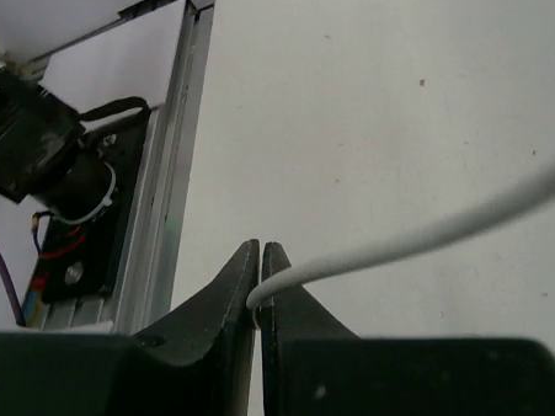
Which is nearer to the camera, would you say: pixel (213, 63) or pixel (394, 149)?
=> pixel (394, 149)
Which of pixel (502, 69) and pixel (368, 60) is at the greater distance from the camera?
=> pixel (368, 60)
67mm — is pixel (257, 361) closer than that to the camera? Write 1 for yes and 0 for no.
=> 1
